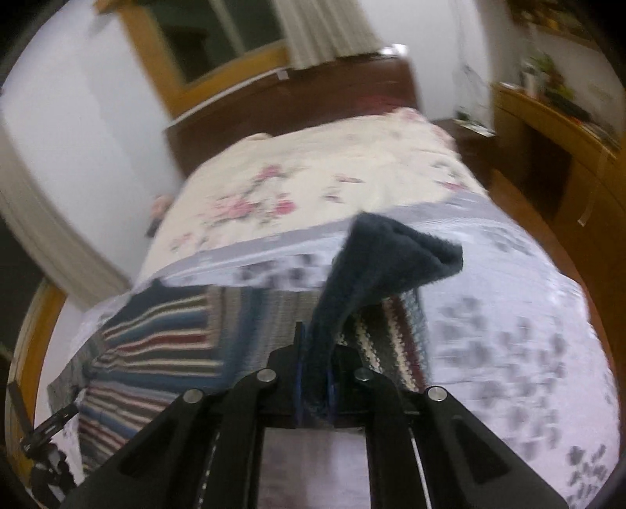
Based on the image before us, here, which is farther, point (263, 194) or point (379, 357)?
point (263, 194)

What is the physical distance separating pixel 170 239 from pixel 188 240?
0.17 meters

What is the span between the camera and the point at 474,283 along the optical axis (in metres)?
0.22

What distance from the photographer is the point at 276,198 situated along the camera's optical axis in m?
0.92

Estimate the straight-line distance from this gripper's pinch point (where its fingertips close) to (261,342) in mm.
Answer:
170

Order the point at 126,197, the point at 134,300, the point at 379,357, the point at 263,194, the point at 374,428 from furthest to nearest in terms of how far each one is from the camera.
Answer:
the point at 126,197, the point at 263,194, the point at 134,300, the point at 379,357, the point at 374,428

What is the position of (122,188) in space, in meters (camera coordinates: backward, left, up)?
(-1.484, 1.603, 0.660)

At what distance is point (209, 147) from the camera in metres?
1.49

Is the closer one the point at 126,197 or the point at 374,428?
the point at 374,428

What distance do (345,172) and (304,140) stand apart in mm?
453

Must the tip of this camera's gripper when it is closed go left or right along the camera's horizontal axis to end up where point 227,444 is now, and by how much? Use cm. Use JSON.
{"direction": "left", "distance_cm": 2.2}

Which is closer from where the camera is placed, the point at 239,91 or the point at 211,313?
the point at 211,313

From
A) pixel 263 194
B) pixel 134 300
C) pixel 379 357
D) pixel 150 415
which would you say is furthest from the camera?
pixel 263 194

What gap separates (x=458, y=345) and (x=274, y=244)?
0.28m

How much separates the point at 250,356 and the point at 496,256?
0.33 metres

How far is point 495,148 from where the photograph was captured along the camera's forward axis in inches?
46.77

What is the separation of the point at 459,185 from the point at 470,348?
30.93 inches

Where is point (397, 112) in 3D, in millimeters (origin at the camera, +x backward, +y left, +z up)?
(-1134, -494, 896)

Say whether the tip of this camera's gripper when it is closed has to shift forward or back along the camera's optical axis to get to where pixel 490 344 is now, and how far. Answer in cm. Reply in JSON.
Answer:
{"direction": "forward", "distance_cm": 4.7}

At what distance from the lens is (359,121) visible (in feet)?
4.01

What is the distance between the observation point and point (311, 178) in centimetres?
94.2

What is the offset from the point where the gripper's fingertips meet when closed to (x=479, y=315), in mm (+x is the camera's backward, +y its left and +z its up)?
(-69, -168, -13)

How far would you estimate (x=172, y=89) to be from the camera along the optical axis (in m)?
1.21

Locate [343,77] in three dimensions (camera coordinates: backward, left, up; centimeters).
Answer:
(-117.3, -19.5, 119.8)

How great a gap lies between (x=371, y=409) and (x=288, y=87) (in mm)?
1691

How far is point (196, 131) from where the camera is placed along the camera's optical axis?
141.6 centimetres

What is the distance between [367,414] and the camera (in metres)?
0.06
